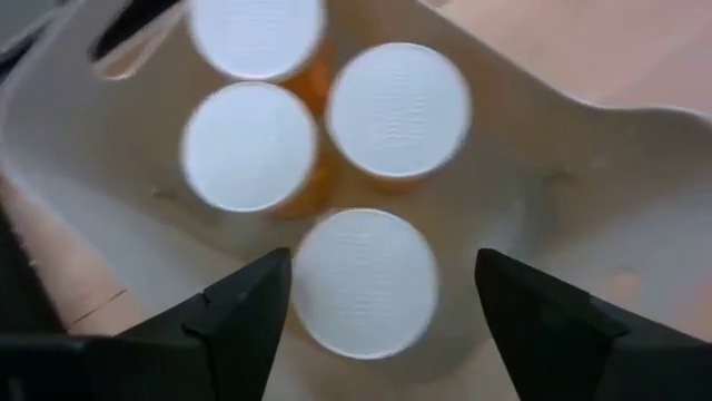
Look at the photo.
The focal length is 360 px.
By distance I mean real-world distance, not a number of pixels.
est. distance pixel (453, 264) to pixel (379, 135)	0.09 metres
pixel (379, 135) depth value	0.11 metres
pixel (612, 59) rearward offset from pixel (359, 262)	0.07 metres
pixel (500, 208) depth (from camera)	0.18 metres
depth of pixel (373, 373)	0.17 metres
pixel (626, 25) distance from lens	0.18 metres
